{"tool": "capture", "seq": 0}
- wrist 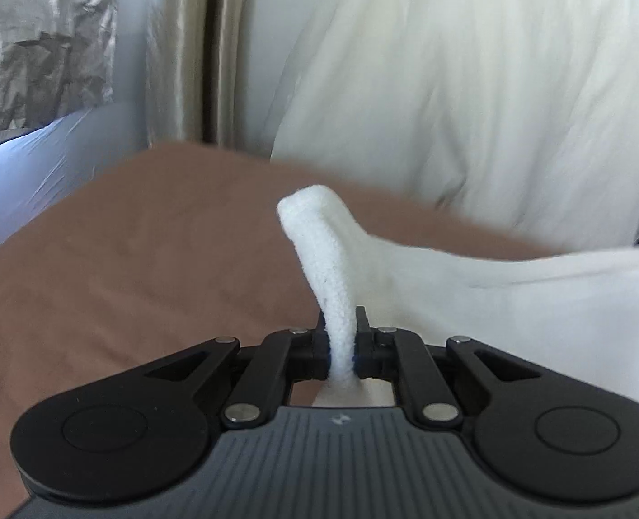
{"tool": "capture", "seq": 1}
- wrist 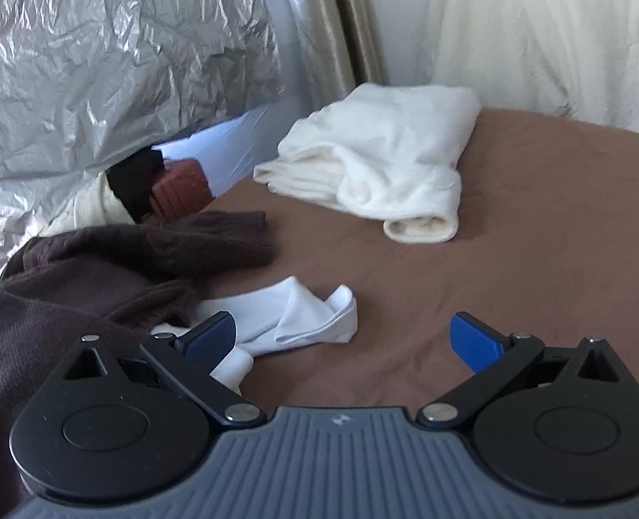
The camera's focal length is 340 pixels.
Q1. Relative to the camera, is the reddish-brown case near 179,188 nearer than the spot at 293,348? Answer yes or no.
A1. no

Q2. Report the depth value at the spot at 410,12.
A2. 93.8 cm

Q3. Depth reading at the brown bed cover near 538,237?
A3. 30.7 cm

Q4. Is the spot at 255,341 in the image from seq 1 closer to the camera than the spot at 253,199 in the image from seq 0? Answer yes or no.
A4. yes

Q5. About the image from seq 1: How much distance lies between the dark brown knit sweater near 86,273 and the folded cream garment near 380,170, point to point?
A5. 34.5 cm

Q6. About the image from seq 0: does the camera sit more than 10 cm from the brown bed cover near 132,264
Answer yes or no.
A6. yes

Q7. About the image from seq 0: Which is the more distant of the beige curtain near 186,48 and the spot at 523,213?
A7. the beige curtain near 186,48

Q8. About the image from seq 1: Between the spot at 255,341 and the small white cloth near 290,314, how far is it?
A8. 4.2 cm

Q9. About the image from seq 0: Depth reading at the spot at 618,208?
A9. 48.1 cm

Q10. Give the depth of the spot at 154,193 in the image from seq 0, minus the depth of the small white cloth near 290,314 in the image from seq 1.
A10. 9.4 cm

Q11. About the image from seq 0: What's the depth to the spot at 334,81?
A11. 57.7 cm

